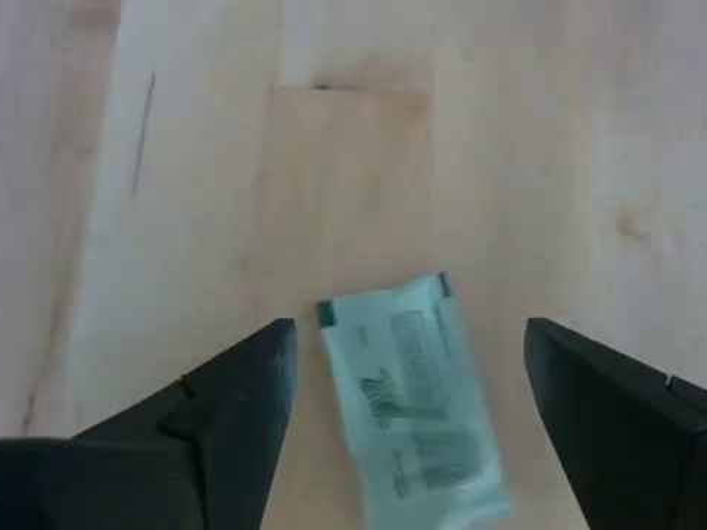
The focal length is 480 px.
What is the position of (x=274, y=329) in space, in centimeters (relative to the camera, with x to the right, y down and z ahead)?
(-1.6, 1.3, 10.0)

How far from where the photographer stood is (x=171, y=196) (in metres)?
0.128

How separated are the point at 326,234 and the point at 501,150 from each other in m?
0.052

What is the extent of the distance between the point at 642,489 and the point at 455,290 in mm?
62

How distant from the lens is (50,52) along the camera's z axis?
0.135 m

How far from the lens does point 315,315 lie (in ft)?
0.400

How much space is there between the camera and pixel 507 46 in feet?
0.429

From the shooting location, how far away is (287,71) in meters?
0.132

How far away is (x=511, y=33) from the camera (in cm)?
13.1

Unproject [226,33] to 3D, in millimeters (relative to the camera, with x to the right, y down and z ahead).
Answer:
(-35, -64, 134)

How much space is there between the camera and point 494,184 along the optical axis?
0.125 meters

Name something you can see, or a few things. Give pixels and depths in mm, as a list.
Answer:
- flat green-and-white paper sweetener packet (410,398): 118 mm

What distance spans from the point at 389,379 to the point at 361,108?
72 mm

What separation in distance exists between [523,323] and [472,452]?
0.113 feet

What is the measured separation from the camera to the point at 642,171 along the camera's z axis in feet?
0.408
